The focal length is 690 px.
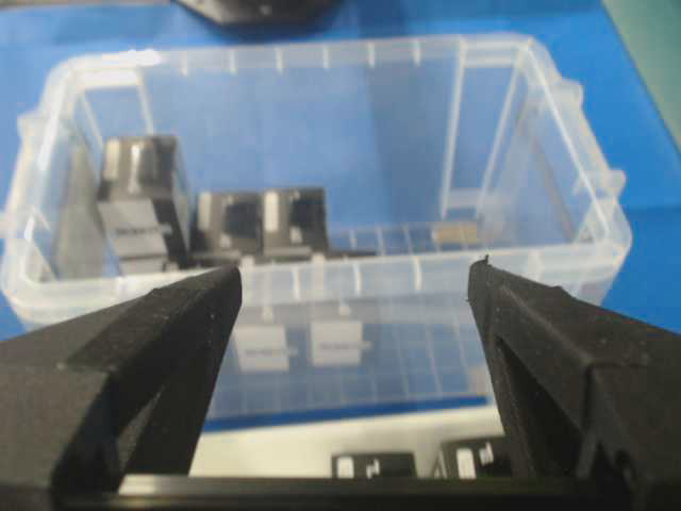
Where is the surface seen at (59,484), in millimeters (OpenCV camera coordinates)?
(-33, 26, 81)

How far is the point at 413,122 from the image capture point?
496mm

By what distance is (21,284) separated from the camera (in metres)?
0.332

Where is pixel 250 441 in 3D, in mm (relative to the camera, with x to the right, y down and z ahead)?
(-51, 105, 411)

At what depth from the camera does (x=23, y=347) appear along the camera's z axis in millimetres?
100

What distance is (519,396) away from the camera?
0.131 metres

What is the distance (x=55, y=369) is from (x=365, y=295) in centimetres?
25.3

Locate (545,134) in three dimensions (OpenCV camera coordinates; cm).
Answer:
(12.9, -8.0, 42.6)

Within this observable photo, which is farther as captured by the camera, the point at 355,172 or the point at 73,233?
the point at 355,172

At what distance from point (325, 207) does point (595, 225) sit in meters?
0.203

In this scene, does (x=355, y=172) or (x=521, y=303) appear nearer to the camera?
(x=521, y=303)

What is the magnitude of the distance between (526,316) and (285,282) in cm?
21.9

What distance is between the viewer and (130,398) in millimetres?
98

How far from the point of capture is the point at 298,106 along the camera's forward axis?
0.480m

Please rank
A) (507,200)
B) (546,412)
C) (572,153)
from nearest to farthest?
1. (546,412)
2. (572,153)
3. (507,200)

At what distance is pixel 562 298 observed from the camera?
123 mm

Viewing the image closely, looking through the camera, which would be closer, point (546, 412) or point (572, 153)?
point (546, 412)

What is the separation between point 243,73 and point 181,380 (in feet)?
1.184

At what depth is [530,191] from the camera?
18.20 inches

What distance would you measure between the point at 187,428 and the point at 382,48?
14.62 inches

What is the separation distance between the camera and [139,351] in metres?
0.101

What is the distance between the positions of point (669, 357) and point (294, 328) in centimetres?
29.9

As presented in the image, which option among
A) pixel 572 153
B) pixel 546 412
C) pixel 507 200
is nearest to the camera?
pixel 546 412
